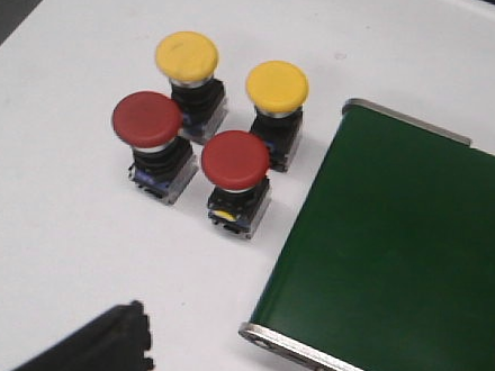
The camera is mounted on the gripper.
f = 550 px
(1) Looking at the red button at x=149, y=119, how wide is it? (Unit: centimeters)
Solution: Roughly 3.8 centimeters
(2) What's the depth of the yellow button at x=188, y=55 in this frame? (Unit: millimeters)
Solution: Roughly 342 millimeters
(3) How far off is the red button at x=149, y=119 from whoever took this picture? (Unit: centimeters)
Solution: Roughly 31.8 centimeters
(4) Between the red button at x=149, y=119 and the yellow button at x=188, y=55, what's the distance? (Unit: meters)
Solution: Roughly 0.052 meters
